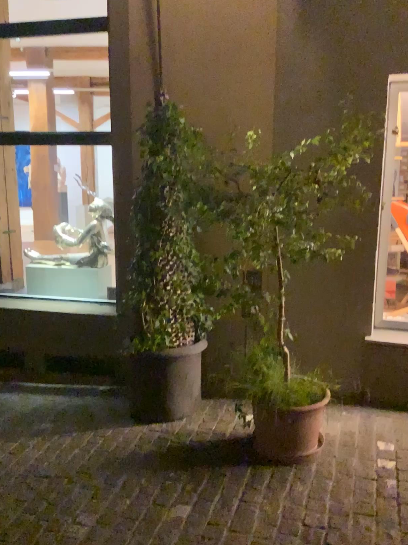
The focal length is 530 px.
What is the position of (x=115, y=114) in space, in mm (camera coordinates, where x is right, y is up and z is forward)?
(-669, 1194, 4085)

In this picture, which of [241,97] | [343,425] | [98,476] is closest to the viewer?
[98,476]

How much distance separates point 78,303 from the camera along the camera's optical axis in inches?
178

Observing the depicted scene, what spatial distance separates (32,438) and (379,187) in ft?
8.96

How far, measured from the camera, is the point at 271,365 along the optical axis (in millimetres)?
2960

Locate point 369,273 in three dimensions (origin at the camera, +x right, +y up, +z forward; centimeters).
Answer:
(114, 0, 368)

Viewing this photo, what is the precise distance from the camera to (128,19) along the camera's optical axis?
3884 mm

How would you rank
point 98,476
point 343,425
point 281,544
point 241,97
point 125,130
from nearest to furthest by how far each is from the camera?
point 281,544, point 98,476, point 343,425, point 241,97, point 125,130

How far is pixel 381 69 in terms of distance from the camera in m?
3.48

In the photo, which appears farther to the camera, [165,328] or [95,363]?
[95,363]

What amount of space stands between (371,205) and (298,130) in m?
0.72

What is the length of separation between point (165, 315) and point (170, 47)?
1.93 meters

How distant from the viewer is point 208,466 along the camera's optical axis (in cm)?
301

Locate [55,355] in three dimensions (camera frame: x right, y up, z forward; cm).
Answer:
(-125, -70, 453)

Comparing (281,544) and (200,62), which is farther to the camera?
(200,62)

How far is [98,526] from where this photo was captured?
2523 mm

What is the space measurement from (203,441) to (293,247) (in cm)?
134

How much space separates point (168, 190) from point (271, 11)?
4.71 ft

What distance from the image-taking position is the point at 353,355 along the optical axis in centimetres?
381

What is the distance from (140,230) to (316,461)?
5.87ft

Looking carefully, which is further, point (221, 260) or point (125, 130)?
point (125, 130)

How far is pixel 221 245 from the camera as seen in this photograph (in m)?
3.30

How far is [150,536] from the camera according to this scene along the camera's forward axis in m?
2.43
